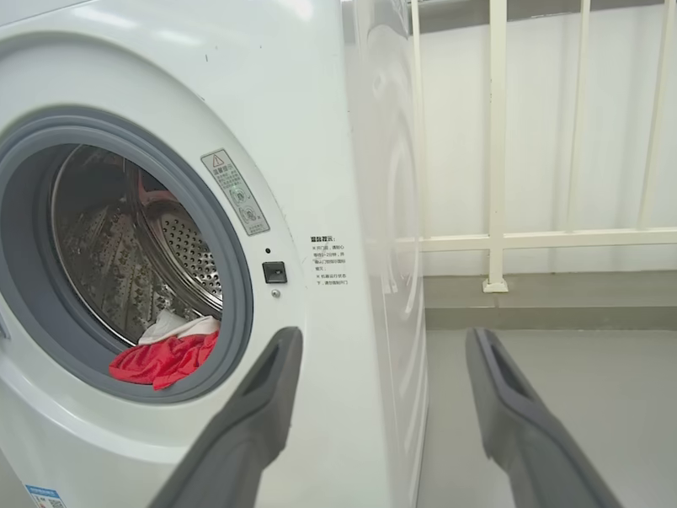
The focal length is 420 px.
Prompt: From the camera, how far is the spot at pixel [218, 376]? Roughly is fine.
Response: 0.46m

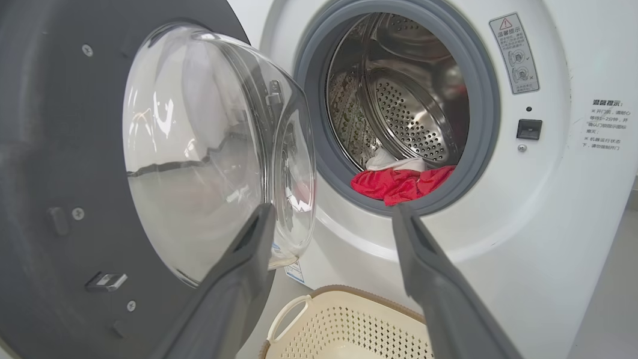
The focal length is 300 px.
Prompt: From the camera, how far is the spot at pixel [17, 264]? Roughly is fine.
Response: 0.14m

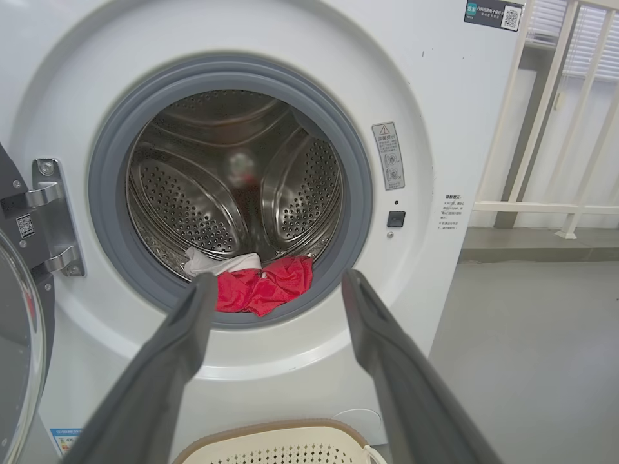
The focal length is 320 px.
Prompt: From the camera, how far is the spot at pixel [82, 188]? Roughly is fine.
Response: 0.33m

